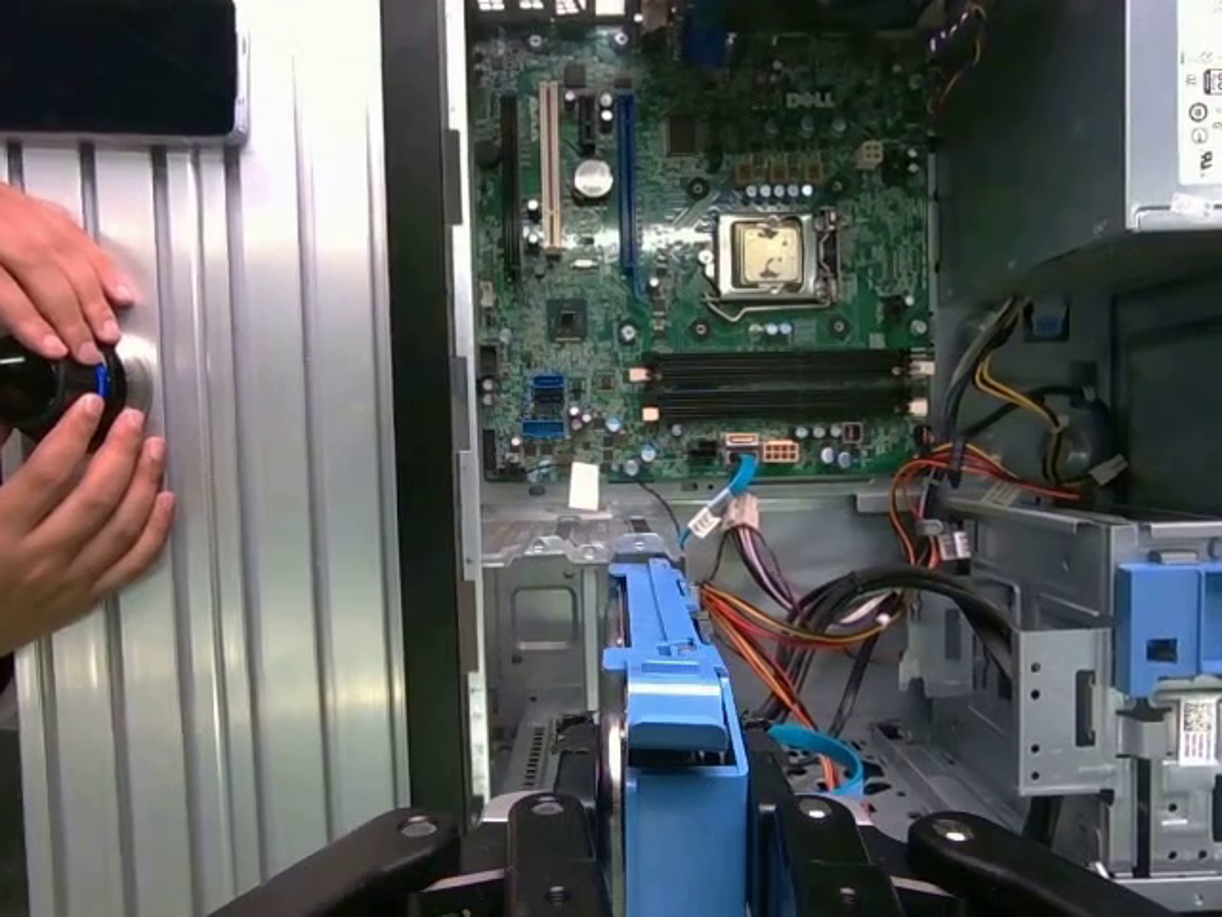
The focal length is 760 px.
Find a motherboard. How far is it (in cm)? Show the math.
Position in the image: (701, 237)
Endpoints: (698, 67), (704, 476)
Span in pixels = √((704 − 698)² + (476 − 67)²) = 409 px
Physical span ≈ 21.9 cm
Depth = focal length × physical span / span in pixels = 760 × 21.9 / 409 = 40.7 cm
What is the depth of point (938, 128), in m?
0.407
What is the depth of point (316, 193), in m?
0.418
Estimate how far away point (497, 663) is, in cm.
42.6
